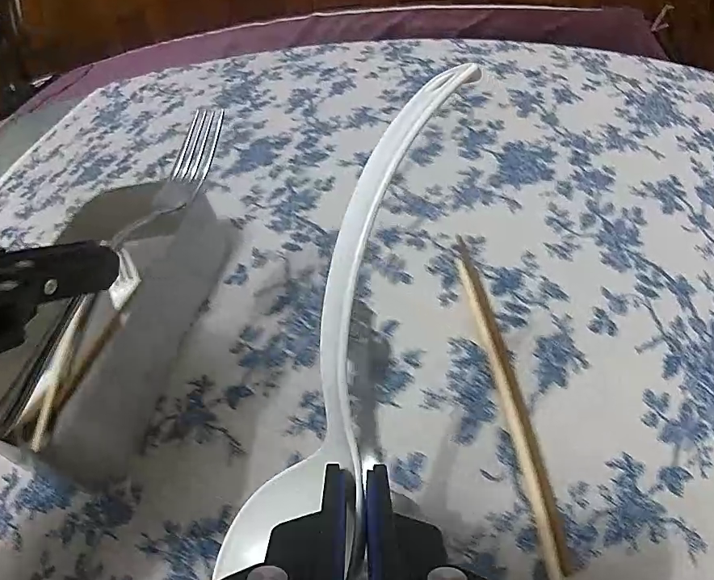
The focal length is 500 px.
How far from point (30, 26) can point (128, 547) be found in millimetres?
2085

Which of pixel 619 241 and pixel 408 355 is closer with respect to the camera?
pixel 408 355

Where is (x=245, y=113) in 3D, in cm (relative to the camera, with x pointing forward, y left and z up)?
(51.3, 12.0, 19.6)

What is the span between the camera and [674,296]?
0.255 m

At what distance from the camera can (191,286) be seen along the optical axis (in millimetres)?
305

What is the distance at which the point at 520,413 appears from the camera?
224 millimetres

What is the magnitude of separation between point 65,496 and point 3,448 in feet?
0.158

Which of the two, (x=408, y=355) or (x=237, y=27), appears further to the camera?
(x=237, y=27)

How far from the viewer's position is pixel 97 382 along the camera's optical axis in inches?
8.73

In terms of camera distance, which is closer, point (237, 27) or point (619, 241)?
point (619, 241)

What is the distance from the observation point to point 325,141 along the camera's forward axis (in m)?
0.432

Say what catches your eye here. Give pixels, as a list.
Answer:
- white ladle (350, 267)

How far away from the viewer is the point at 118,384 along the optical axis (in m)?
0.237

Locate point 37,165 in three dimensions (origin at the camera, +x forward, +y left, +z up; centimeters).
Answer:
(59.3, 45.3, 19.5)

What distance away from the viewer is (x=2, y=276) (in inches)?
4.99

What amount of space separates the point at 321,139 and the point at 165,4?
1.271 m

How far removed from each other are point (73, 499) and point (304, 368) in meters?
0.158

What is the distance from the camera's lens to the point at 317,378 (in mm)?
262
